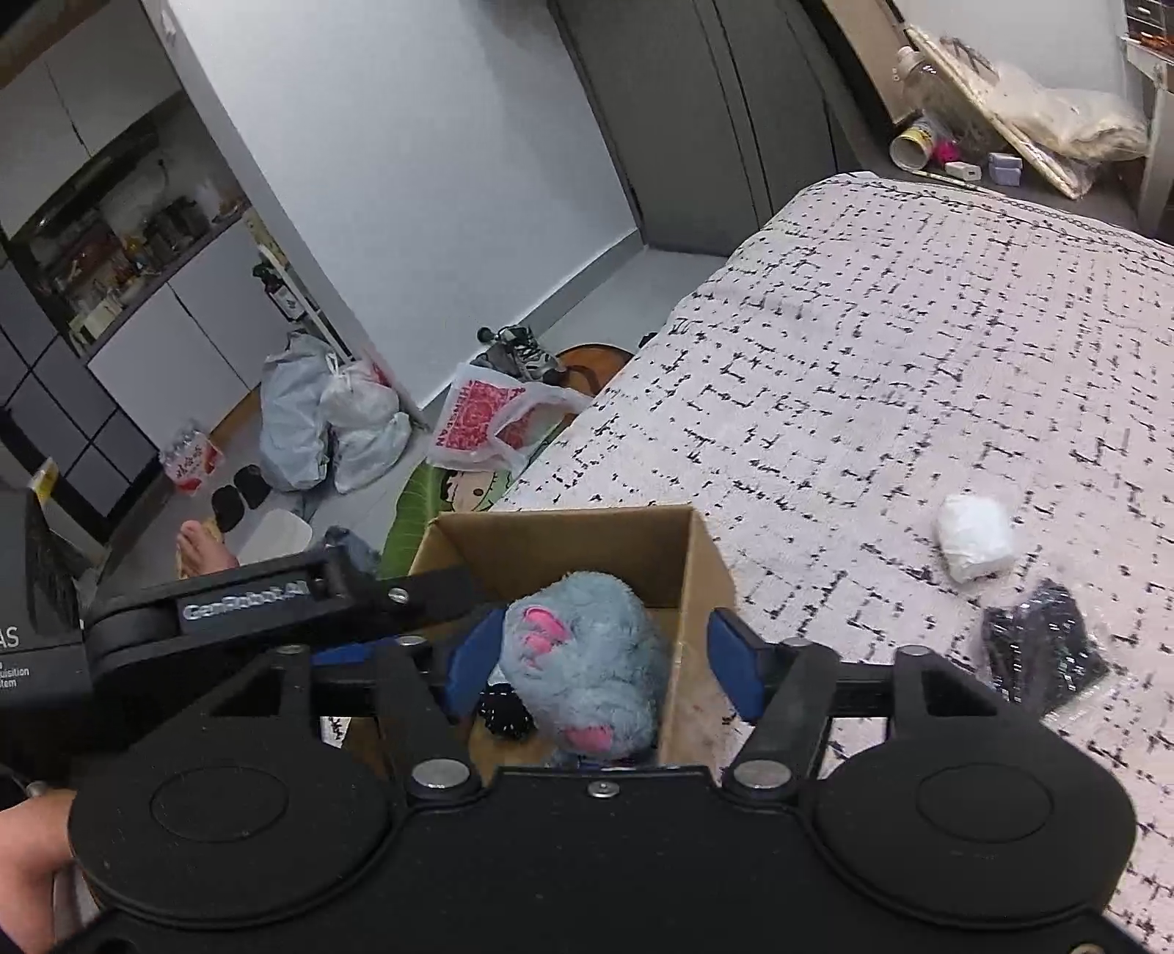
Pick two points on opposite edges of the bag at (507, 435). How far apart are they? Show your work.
Actual span ≈ 19.7 cm
Edges: (499, 469), (521, 381)
Apparent span = √((521 - 499)² + (469 - 381)²) = 91 px
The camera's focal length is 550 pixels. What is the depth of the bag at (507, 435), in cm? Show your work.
Depth = focal length · actual span / apparent span = 550 · 19.7 / 91 = 119.1 cm
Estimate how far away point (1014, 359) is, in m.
0.318
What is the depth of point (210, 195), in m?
1.634
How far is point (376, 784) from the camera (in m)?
0.051
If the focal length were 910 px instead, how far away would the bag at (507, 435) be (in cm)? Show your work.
Depth = focal length · actual span / apparent span = 910 · 19.7 / 91 = 197.0 cm
